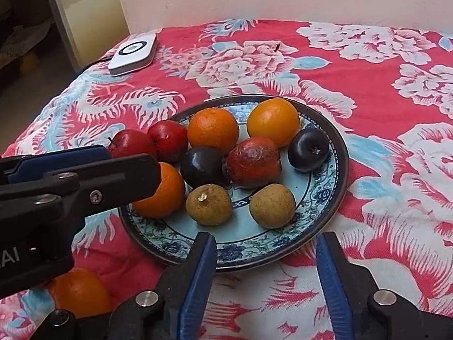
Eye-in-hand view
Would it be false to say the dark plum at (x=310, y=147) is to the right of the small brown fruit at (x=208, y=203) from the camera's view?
No

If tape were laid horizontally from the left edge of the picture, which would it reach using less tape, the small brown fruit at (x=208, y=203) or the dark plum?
The small brown fruit

